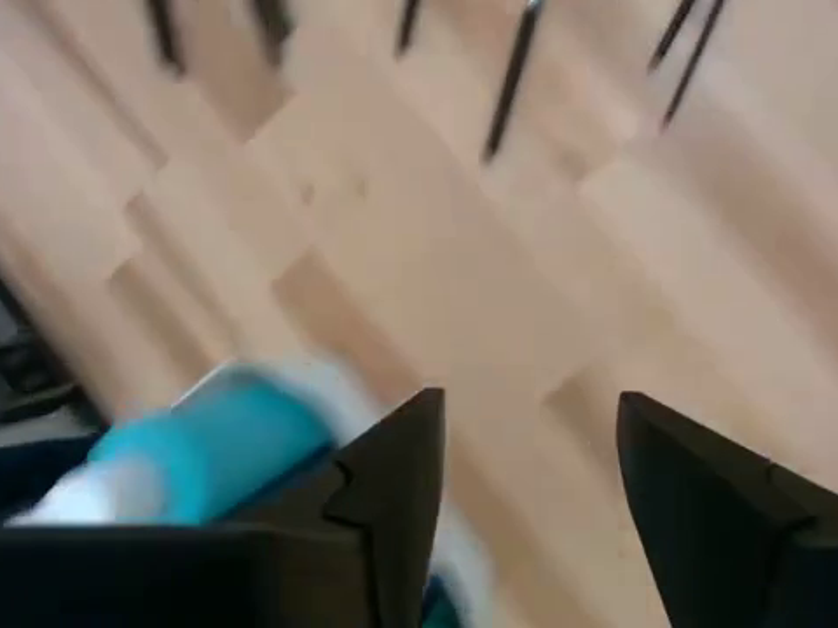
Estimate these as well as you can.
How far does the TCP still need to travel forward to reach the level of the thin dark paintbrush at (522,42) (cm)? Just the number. 23.7
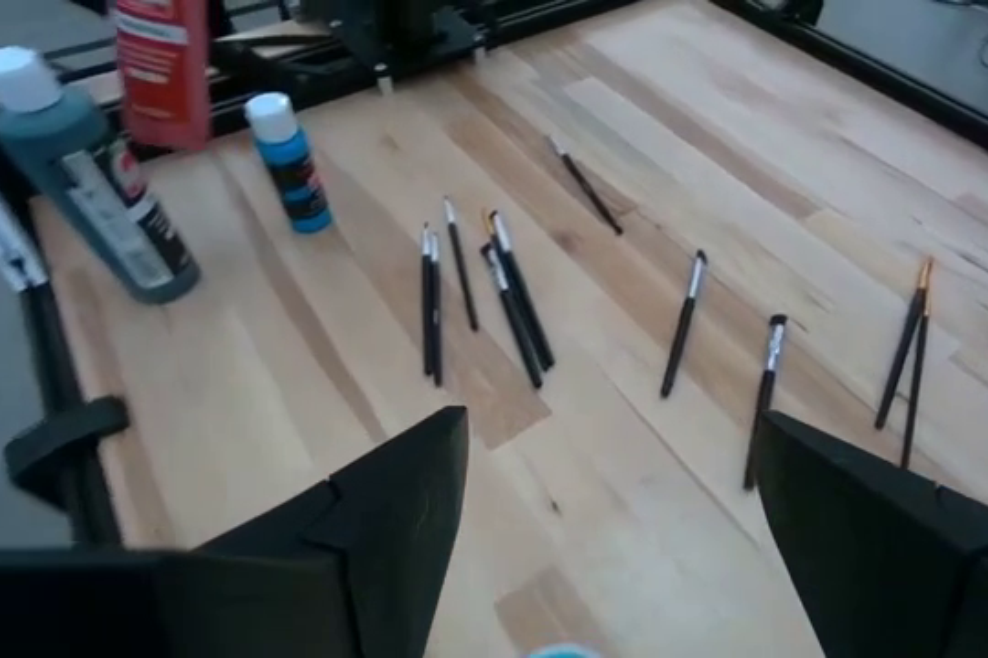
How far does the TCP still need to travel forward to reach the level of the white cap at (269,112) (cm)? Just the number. 31.5
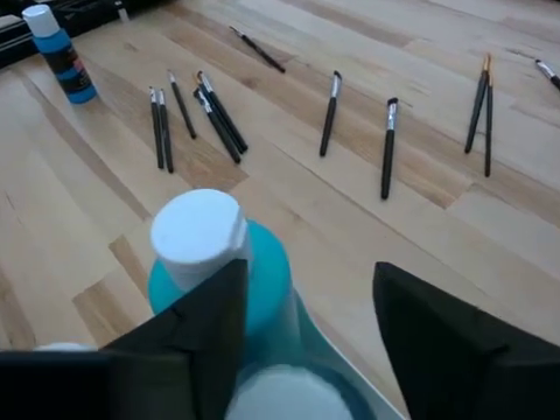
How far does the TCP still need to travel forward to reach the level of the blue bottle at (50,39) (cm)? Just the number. 33.0
